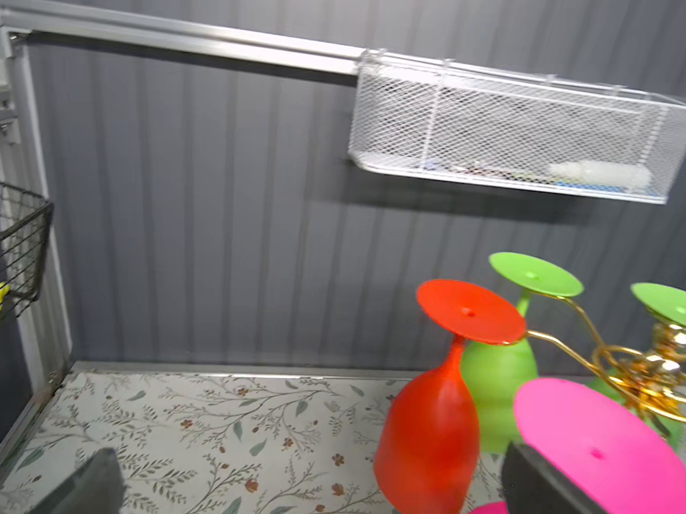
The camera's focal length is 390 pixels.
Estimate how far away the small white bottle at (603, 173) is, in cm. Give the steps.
Physical size ~ 12.1 cm
Endpoints: (548, 167), (650, 179)
Size in the image = sqrt((650 - 548)**2 + (179 - 167)**2) = 103 px
Distance from the camera = focal length * physical size / size in the image = 390 * 12.1 / 103 = 45.8 cm
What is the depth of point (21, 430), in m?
0.528
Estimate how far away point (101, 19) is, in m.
0.448
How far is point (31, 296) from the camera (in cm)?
31.2
